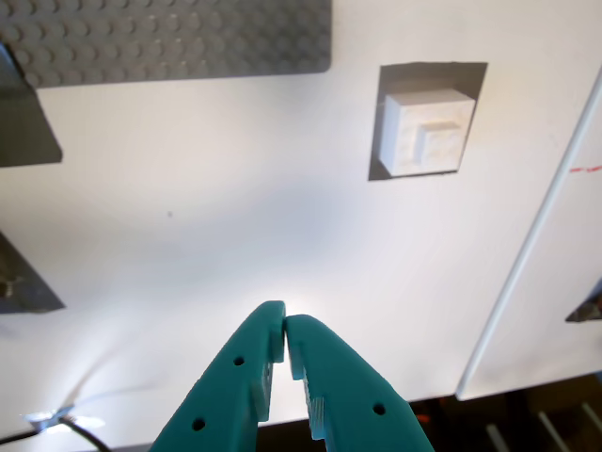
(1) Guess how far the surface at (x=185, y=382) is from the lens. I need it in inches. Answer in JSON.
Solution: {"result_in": 10.3}
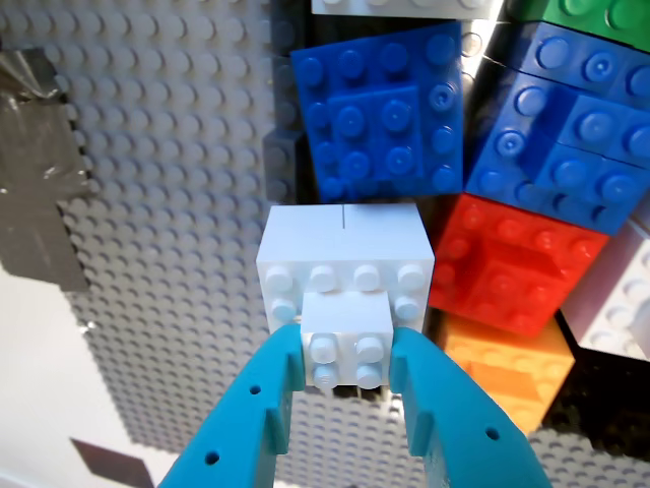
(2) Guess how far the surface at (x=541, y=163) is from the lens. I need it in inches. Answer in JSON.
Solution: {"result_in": 2.4}
